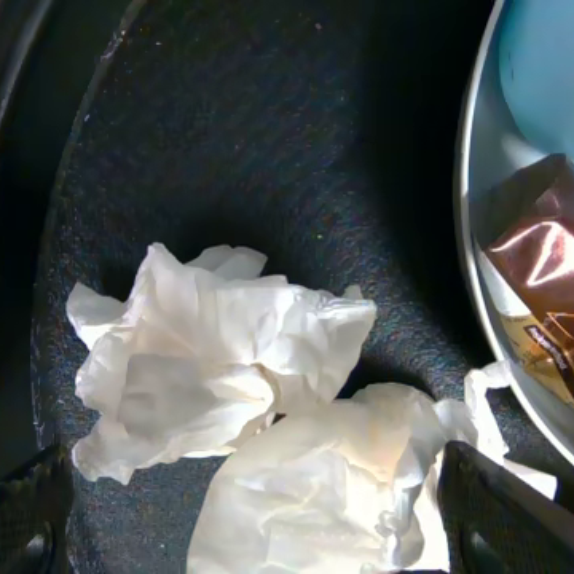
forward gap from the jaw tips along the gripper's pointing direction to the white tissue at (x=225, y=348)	0.5 in
